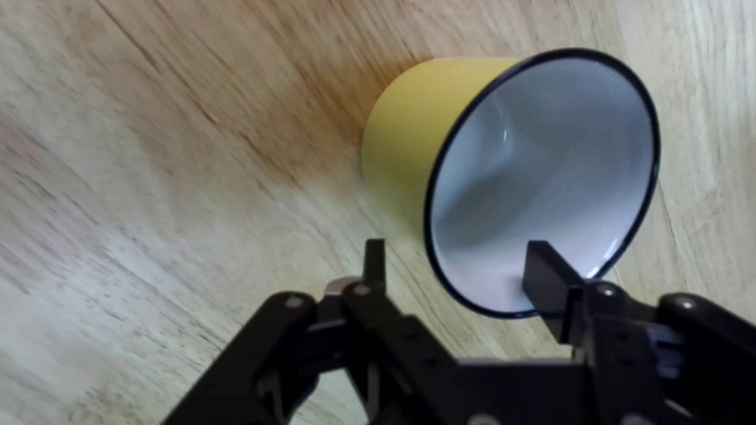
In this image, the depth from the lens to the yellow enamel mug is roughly 0.22 m.
